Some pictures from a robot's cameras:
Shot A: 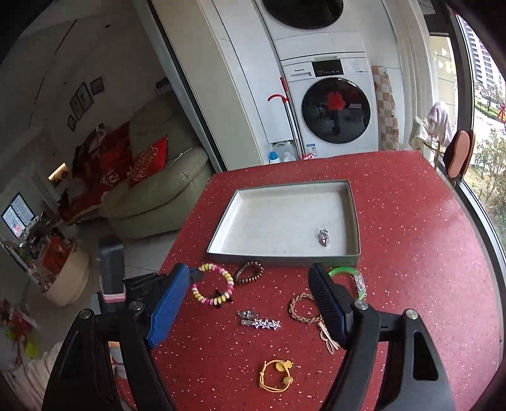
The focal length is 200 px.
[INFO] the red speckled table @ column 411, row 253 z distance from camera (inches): 10.0
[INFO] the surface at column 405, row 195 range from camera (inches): 13.5
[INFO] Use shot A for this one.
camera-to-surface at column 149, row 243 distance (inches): 60.2
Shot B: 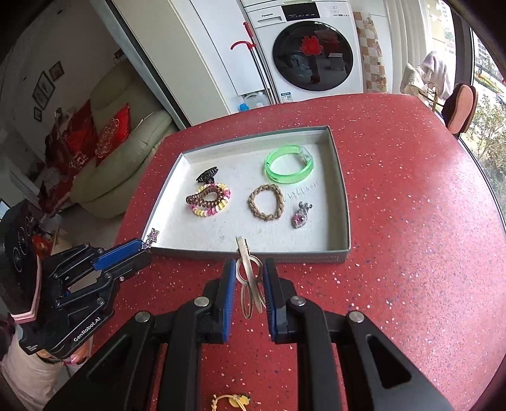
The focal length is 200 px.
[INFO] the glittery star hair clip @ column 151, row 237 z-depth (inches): 11.3
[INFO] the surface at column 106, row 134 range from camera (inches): 42.4
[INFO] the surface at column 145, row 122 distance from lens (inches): 36.3
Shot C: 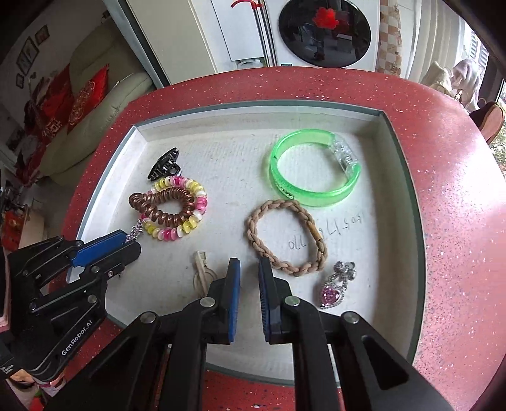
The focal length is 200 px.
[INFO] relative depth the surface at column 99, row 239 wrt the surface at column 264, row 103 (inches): -1.2
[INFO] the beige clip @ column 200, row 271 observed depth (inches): 5.3
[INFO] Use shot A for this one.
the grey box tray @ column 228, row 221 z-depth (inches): 18.6
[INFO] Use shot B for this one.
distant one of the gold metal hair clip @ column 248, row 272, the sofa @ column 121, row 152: sofa
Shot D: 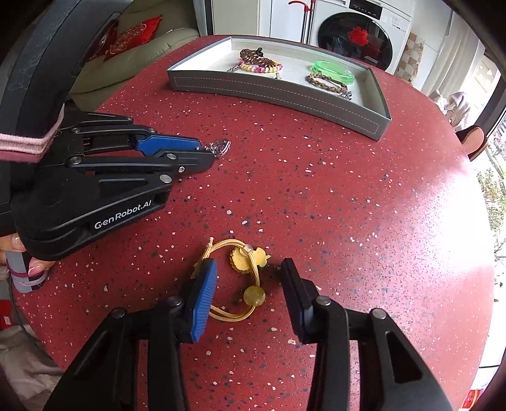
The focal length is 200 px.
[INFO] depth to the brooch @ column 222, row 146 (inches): 6.7
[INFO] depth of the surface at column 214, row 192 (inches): 6.0
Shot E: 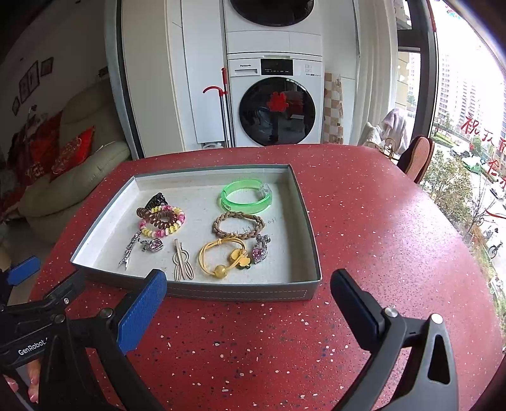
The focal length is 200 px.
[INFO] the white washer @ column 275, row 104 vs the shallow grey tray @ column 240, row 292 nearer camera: shallow grey tray
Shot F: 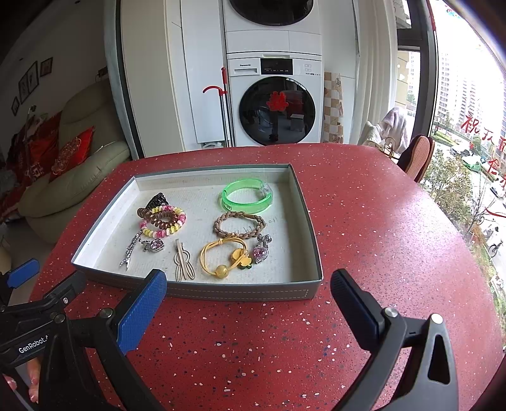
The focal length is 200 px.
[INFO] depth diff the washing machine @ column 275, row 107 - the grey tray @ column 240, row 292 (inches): 36.5
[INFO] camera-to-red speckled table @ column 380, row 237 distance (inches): 8.5
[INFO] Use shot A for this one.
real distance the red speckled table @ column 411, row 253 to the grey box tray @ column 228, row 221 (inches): 16.2
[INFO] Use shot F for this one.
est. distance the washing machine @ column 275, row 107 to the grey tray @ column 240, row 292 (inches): 47.4
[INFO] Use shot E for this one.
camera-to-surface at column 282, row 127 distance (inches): 46.1
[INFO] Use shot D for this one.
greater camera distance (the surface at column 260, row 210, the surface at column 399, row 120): surface at column 399, row 120
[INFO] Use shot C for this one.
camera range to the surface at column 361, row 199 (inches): 5.3
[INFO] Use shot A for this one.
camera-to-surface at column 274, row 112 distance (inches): 48.9
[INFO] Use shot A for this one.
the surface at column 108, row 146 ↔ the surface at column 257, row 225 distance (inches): 103.7
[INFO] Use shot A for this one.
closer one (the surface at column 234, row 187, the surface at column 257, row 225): surface at column 257, row 225
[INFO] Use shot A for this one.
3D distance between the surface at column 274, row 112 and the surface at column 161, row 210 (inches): 40.7
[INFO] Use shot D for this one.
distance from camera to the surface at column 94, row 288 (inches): 4.6
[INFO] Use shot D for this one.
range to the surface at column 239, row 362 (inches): 4.0
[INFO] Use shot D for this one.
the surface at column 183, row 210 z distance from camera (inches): 5.8
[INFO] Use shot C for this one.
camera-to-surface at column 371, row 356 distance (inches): 1.9
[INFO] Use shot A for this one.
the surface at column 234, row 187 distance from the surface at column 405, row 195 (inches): 19.2
